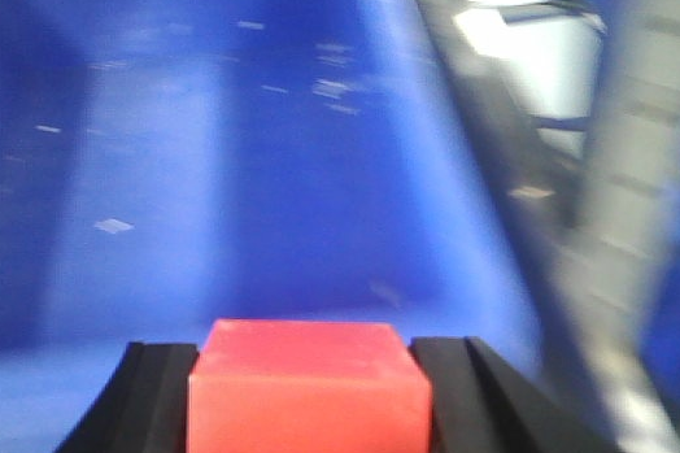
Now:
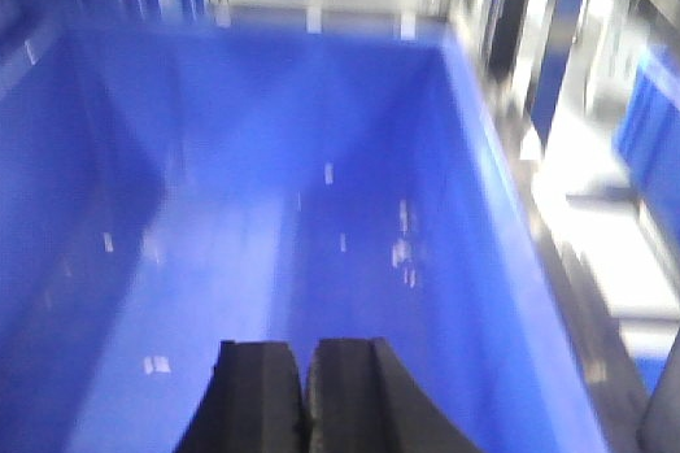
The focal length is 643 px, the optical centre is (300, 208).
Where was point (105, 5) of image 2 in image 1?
out of view
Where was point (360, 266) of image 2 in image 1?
[294, 106]
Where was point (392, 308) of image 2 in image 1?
[328, 139]
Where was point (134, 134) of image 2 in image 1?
[47, 12]
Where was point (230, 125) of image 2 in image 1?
out of view
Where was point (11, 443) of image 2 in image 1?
out of view
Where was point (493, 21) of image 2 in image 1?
out of view
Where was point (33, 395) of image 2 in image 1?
[4, 271]
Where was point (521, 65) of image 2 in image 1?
out of view
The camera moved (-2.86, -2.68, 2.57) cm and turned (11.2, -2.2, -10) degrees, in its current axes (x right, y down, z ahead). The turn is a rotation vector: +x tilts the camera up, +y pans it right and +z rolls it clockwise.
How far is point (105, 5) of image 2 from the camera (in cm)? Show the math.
Match in image 1: out of view, so can't triangulate
Depth by eye ≈ 58.7 cm
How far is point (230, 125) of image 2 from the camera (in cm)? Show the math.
Match in image 1: out of view, so can't triangulate
Depth by eye ≈ 60.2 cm
